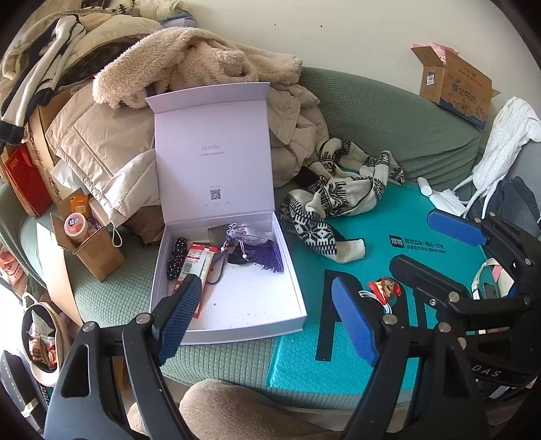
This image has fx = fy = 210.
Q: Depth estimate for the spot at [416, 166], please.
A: 656 millimetres
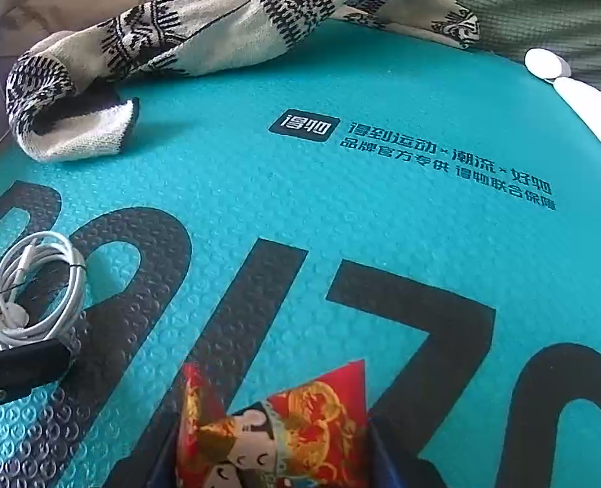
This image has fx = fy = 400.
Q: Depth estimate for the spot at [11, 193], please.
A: 230 millimetres
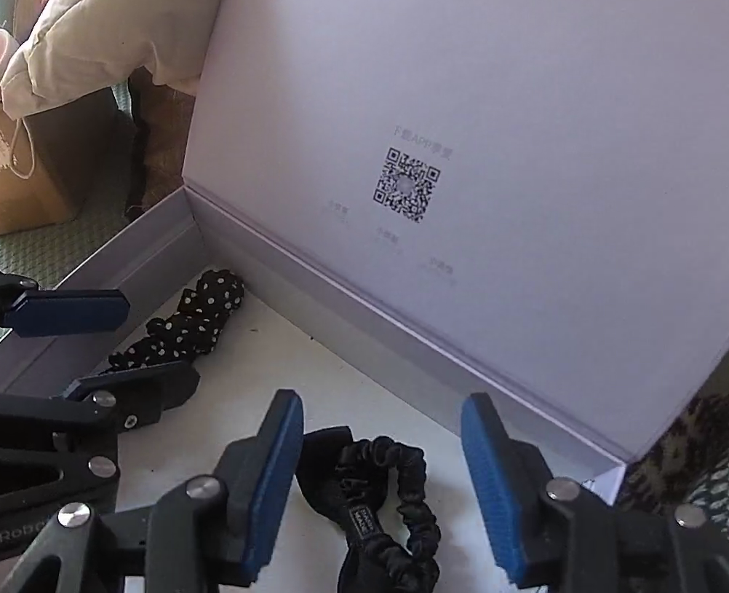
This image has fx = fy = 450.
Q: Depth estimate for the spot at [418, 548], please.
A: 149 millimetres
